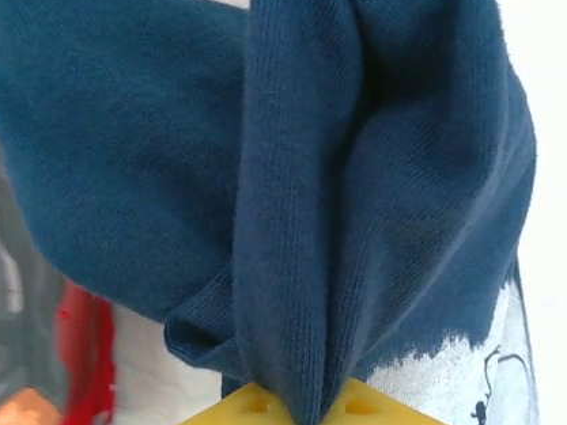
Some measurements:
<question>Is point x=72, y=304 less than 390 millimetres out from the lens?
(a) Yes (b) No</question>
<answer>a</answer>
<question>Estimate how far from the lens point x=348, y=197 is.
(a) 170 millimetres (b) 43 millimetres (c) 86 millimetres (d) 338 millimetres</question>
<answer>c</answer>
<question>checking depth order, point x=50, y=270 or point x=371, y=46 nearer the camera?
(a) point x=371, y=46 (b) point x=50, y=270</question>
<answer>a</answer>
<question>Checking: how far is point x=535, y=54 from my camera right now?
(a) 521 millimetres (b) 970 millimetres (c) 1807 millimetres (d) 280 millimetres</question>
<answer>d</answer>
<question>Find the real distance, not the image one, between point x=535, y=54 and point x=50, y=270.
(a) 177 millimetres (b) 381 millimetres (c) 260 millimetres</question>
<answer>c</answer>
<question>Which is closer to where the photo was taken from, point x=261, y=371 or point x=72, y=306?
(a) point x=261, y=371 (b) point x=72, y=306</question>
<answer>a</answer>
<question>How far off is point x=72, y=304 from point x=261, y=371?
(a) 148 millimetres (b) 95 millimetres</question>
<answer>a</answer>
